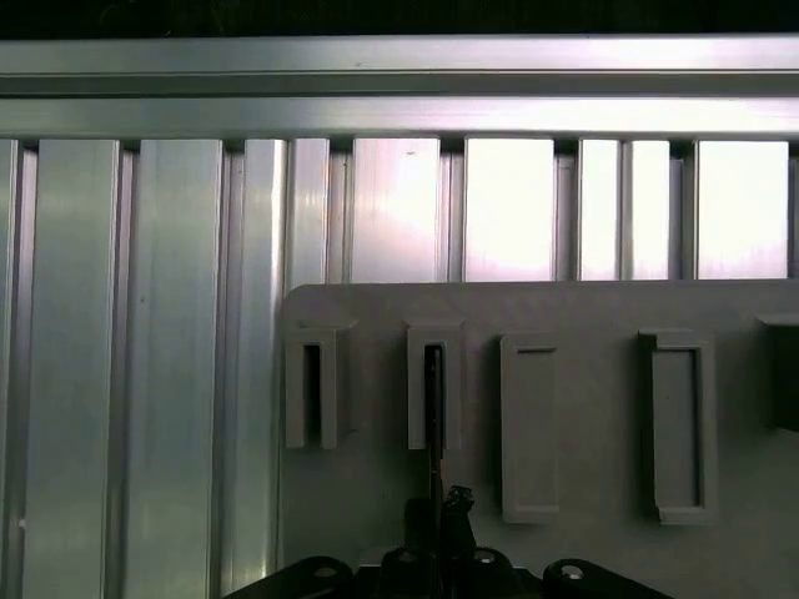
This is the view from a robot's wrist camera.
The distance between the lens and the narrow slotted grey block seen at (x=683, y=446) is 6.1 inches.
From one end to the other, the narrow slotted grey block seen at (x=683, y=446) is roughly 2.4 inches.
The camera sees the grey slotted holder plate at a depth of 6.5 inches.
The direct distance between the grey slotted holder plate seen at (x=622, y=412) and the narrow slotted grey block seen at (x=683, y=446) works out to 0.8 inches.
